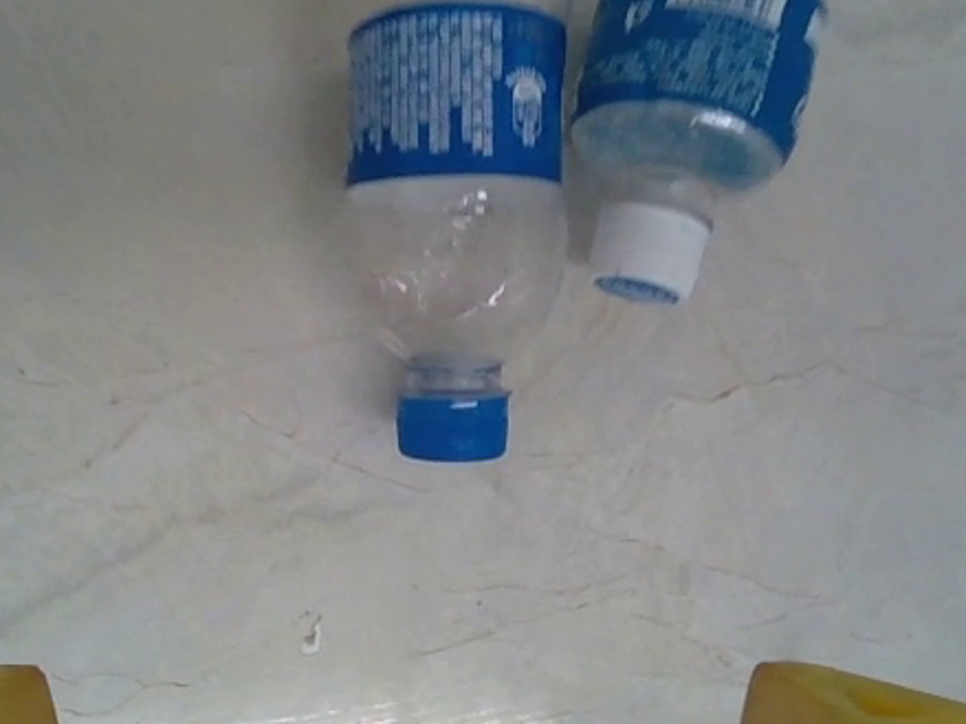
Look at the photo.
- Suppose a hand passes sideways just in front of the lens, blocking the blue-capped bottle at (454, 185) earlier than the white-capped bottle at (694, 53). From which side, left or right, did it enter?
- left
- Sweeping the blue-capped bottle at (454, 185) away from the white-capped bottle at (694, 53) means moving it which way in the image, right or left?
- left
